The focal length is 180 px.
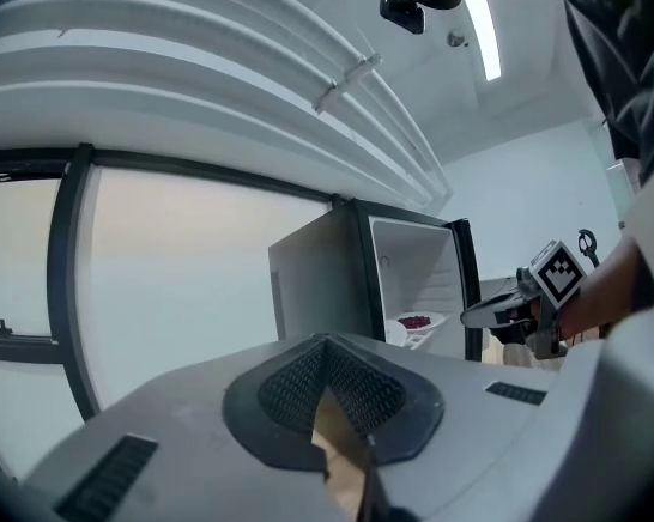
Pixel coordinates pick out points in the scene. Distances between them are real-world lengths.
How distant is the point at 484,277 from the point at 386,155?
214.5cm

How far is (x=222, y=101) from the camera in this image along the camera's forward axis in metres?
0.599

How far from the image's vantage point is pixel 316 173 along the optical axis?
3.680 feet

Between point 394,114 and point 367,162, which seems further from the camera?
point 367,162

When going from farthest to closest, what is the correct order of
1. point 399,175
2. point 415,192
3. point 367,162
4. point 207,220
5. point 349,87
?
point 415,192
point 399,175
point 367,162
point 207,220
point 349,87

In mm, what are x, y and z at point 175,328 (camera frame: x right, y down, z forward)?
(-678, 320, 653)

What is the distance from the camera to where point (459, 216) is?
7.635 feet

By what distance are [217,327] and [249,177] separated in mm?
861

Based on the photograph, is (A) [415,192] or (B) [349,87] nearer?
(B) [349,87]

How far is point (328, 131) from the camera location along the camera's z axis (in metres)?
1.002

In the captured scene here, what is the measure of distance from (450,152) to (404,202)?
1636mm

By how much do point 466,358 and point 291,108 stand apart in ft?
4.325

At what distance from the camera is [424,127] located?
2.322 meters

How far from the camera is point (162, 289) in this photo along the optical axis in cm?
63.9

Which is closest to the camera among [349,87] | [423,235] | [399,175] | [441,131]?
[423,235]

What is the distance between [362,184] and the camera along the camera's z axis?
4.582ft

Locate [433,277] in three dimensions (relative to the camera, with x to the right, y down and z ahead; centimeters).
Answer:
(31.7, 5.2, 50.2)

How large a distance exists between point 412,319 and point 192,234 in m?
0.990

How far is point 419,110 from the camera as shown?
1.966 meters

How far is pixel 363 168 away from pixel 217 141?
1149mm

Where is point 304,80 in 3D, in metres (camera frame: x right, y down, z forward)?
(-0.096, -0.820, 0.596)

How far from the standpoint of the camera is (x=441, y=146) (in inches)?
99.42
